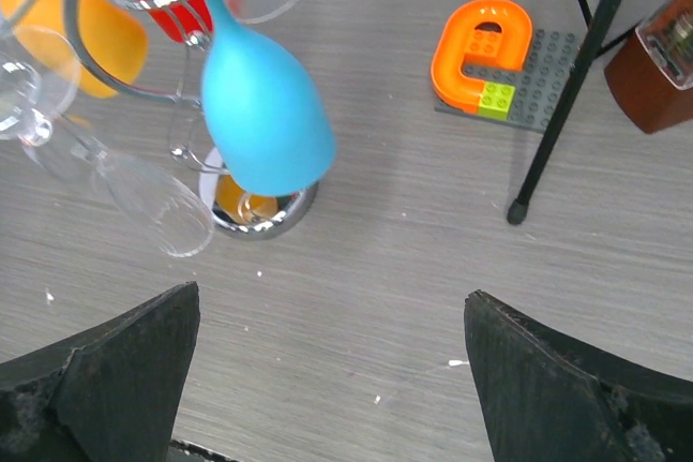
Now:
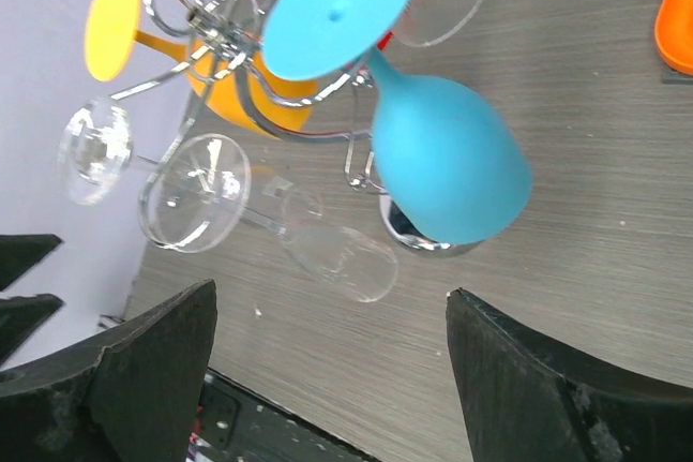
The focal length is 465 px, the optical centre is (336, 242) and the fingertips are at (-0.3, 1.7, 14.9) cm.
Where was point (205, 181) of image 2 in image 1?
[23, 76]
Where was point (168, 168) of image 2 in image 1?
out of view
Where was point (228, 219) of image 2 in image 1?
[47, 112]
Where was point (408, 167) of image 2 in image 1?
[235, 110]
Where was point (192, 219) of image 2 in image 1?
[3, 111]
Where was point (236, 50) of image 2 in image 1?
out of view
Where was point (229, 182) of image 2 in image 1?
[52, 79]
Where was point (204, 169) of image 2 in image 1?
[22, 63]
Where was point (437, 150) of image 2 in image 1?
[262, 99]
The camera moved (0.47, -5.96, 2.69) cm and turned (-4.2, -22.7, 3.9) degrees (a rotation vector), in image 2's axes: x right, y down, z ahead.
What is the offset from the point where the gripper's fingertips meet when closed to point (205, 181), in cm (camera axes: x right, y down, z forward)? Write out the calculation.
Same point in image 1: (23, 76)
Lens distortion: small
Without the rotation = (23, 76) rotated by (4.2, 22.7, -3.9) degrees = (230, 80)
Shift in y = 80 - 181 = -101 px
Pixels from centre = 80 - 242 = -162 px
Depth = (focal length * move down - pixels from centre * move ahead) / shift = (465 * (-5.96) - (-162) * 2.69) / (-101) = (-2771.4 - (-435.78)) / (-101) = -2335.62 / (-101) = 23.1 cm
Right of the camera = (x - centre x) * depth / focal length = (205 - 336) * 23.1 / 465 = -6.5 cm
Down from the camera = (y - centre y) * depth / focal length = (181 - 242) * 23.1 / 465 = -3.0 cm
Offset = (right, down, depth) - fingertips = (-6.5, -3.0, 23.1) - (-0.3, 1.7, 14.9) = (-6.2, -4.7, 8.2) cm
Between the fingers? no
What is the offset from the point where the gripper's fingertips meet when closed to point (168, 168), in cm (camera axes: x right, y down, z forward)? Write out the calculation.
Same point in image 1: out of view, so can't triangulate
Depth ~ 23.9 cm
Right of the camera = (x - centre x) * depth / focal length = (168 - 336) * 23.9 / 465 = -8.6 cm
Down from the camera = (y - centre y) * depth / focal length = (168 - 242) * 23.9 / 465 = -3.8 cm
Offset = (right, down, depth) - fingertips = (-8.6, -3.8, 23.9) - (-0.3, 1.7, 14.9) = (-8.3, -5.5, 9.0) cm
Between the fingers? no
